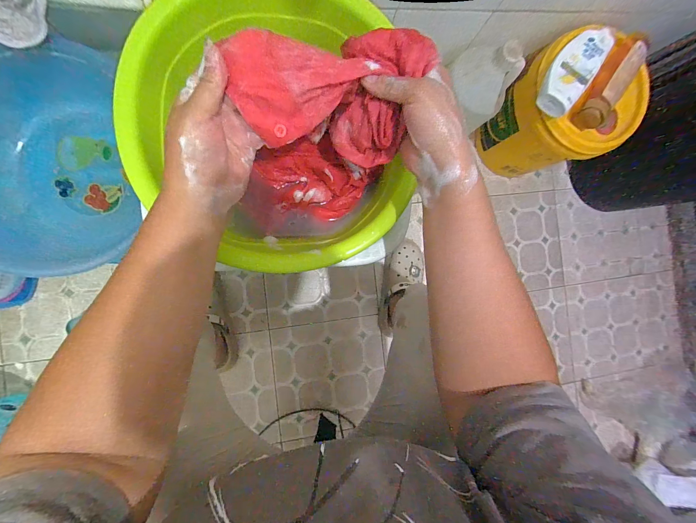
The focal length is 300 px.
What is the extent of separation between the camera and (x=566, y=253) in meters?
0.905

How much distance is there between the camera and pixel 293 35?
0.373m

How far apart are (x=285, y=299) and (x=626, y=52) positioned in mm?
894

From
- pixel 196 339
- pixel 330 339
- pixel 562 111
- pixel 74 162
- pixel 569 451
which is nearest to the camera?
pixel 569 451

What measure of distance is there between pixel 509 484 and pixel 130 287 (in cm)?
31.3

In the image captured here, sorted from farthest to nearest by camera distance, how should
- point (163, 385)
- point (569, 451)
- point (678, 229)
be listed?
point (678, 229), point (163, 385), point (569, 451)

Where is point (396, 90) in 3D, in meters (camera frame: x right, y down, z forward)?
(0.041, -0.146, 0.253)

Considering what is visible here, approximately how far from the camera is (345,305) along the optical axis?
0.811 metres

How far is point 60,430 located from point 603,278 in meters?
1.229

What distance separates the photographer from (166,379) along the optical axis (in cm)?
25.6

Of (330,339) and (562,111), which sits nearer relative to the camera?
(562,111)

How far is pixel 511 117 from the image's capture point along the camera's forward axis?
0.695 m

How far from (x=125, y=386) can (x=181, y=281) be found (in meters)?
0.088

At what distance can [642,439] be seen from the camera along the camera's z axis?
2.919ft

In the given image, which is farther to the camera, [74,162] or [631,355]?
[631,355]

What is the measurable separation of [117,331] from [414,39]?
0.341 metres

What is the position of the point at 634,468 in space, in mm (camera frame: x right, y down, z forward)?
(864, 625, 892)

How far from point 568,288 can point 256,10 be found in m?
1.029

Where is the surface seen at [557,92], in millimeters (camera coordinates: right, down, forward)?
(393, -318, 556)

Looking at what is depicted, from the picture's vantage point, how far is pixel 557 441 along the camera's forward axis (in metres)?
0.207

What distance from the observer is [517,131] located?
0.690 meters

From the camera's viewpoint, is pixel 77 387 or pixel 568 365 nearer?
pixel 77 387

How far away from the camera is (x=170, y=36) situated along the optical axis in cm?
32.0
